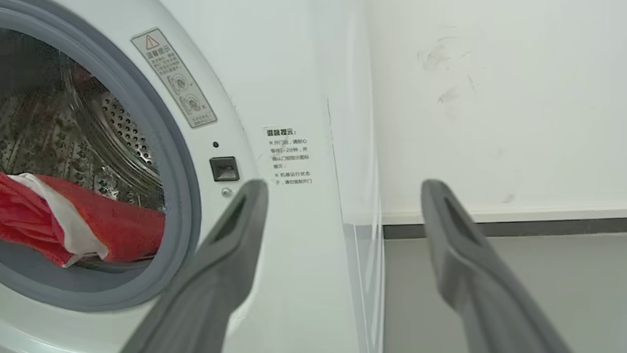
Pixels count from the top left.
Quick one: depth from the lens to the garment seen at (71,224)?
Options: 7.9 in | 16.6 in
16.6 in
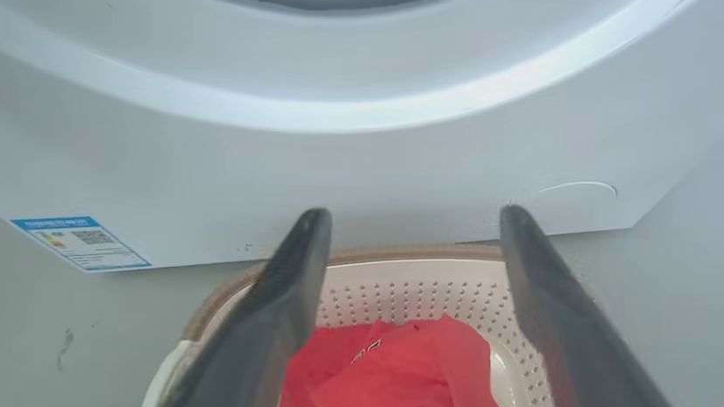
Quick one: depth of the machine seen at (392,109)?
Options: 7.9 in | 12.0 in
12.0 in
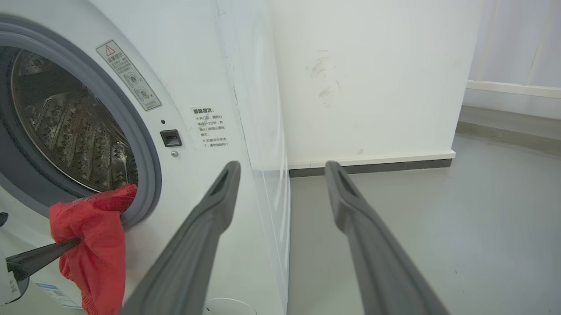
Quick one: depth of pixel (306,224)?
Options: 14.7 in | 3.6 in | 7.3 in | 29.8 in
29.8 in
